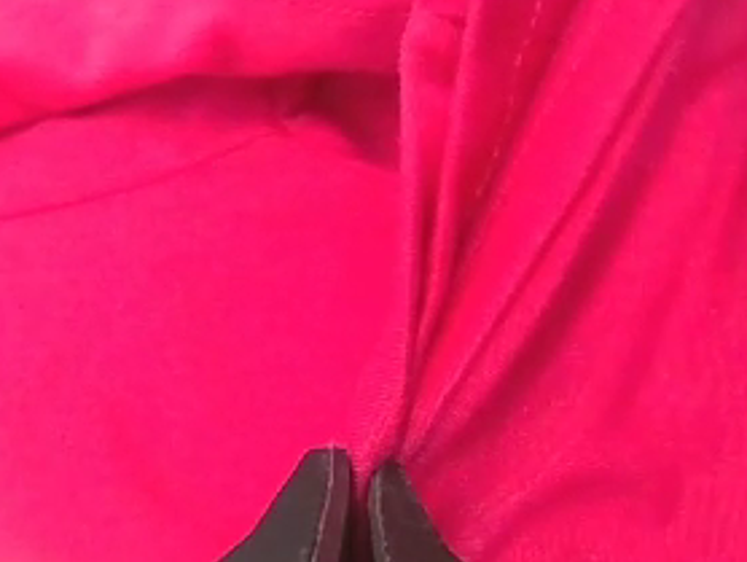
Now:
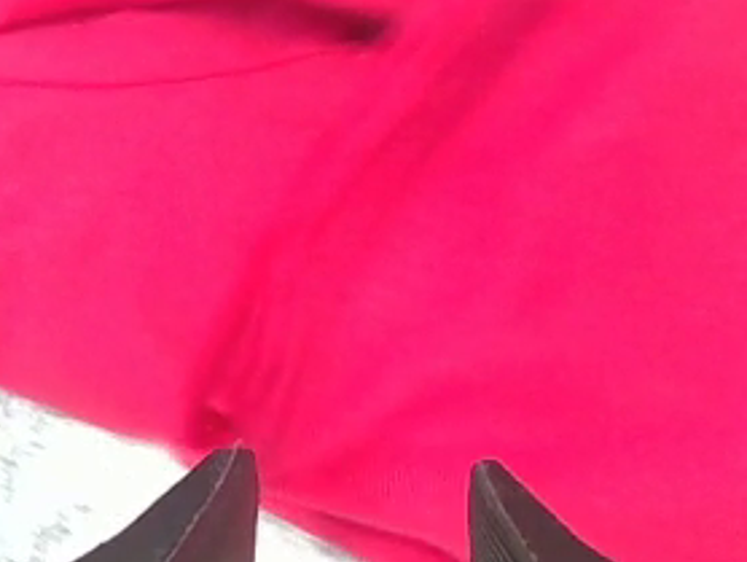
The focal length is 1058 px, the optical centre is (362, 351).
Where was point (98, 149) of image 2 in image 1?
[35, 283]
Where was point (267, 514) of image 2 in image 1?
out of view
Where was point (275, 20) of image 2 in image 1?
[210, 106]
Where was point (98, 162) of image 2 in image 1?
[38, 299]
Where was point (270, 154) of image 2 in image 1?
[227, 260]
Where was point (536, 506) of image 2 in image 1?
on the gripper
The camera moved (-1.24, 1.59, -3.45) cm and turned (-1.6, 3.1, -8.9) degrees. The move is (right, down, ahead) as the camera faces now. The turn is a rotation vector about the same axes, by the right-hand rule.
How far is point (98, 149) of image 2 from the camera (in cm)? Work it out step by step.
Same point in image 1: (35, 283)
Lens distortion: small
Corrected for the turn = (35, 283) rotated by (1.6, -3.1, 8.9) degrees = (-12, 196)
Shift in x = -12 - 98 = -110 px
Pixels from centre = -12 - 362 = -374 px
Depth = (focal length · move right - pixels from centre · move ahead) / shift = (1058 · (-1.24) - (-374) · (-3.45)) / (-110) = (-1311.92 - 1290.3) / (-110) = -2602.22 / (-110) = 23.7 cm
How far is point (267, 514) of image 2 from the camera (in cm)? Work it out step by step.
Same point in image 1: out of view, so can't triangulate
Depth by eye ≈ 23.3 cm
